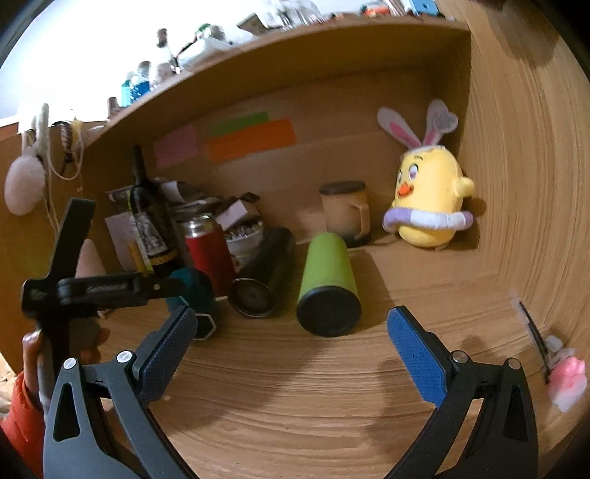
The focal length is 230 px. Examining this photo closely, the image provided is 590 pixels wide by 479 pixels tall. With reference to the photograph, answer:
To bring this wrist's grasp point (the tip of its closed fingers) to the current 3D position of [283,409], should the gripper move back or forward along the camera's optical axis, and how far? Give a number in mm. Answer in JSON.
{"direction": "forward", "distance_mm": 27}

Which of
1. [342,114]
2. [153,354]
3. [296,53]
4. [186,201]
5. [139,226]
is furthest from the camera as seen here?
[186,201]

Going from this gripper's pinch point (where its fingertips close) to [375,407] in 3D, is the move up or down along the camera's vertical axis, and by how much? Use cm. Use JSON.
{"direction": "down", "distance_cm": 9.4}

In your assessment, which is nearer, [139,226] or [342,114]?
[139,226]

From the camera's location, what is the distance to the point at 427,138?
0.33m

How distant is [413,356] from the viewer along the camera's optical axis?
7.8cm

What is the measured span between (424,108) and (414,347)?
48.9 cm

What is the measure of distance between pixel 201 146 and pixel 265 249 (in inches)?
13.38

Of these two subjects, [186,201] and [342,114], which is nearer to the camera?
[342,114]

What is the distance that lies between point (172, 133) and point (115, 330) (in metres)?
0.49

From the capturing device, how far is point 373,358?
0.19 metres

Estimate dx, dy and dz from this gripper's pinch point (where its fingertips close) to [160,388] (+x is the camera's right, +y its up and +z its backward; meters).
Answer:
(-0.052, -0.020, 0.065)

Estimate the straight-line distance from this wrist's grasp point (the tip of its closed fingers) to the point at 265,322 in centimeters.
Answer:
16.4

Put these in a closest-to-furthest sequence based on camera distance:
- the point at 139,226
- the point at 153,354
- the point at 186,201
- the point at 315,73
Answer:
the point at 153,354
the point at 315,73
the point at 139,226
the point at 186,201

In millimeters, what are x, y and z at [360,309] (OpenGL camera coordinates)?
(69, -64, -212)

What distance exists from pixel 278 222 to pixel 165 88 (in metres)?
0.38

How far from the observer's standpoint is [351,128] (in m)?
0.42

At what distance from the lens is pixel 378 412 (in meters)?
0.13

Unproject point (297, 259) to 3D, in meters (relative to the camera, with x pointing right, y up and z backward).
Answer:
(0.013, -0.027, -0.433)

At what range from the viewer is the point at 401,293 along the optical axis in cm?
26.9

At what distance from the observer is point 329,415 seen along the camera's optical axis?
143mm

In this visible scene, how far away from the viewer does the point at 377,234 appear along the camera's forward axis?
17.82 inches

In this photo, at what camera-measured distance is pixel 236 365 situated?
21.3 cm

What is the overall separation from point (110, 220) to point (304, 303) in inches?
20.21

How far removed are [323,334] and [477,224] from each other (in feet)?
1.06

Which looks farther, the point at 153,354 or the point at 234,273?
the point at 234,273

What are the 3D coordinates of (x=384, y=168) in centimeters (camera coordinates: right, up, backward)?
(19.9, 16.1, -43.4)
